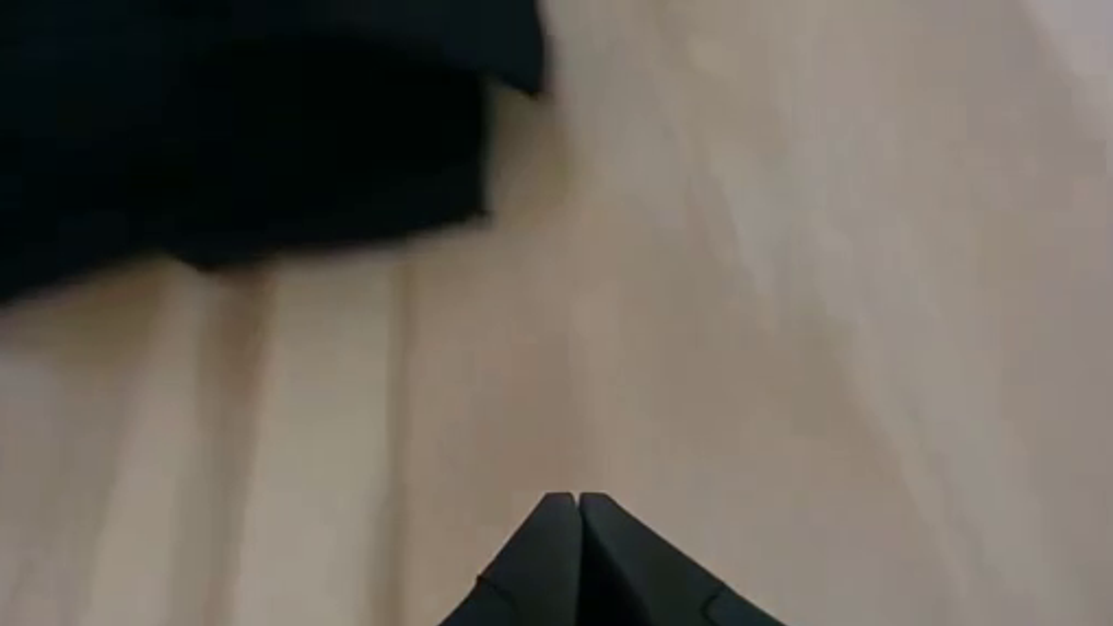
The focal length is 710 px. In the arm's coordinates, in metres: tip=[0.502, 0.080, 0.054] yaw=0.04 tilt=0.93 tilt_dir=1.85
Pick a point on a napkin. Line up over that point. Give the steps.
Napkin: pixel (141, 132)
Going straight down, the gripper lands at: (635, 607)
Error right in the image: about -0.132 m
Error up in the image: about 0.143 m
Image right, in the arm's axes = (cos(yaw), sin(yaw)) = (cos(0.04), sin(0.04)) = (0.999, 0.040)
Image up, in the arm's axes = (-sin(yaw), cos(yaw)) = (-0.040, 0.999)
Move = error right * image right + error up * image up = -0.132 * (0.999, 0.040) + 0.143 * (-0.040, 0.999) = (-0.138, 0.138) m
Target = tip + move = (0.502, 0.080) + (-0.138, 0.138) = (0.364, 0.218) m
Distance to move = sqrt((-0.138)^2 + 0.138^2) = 0.195 m
Lined up before moving (within 0.02 m)? 0.195 >= 0.02, so no
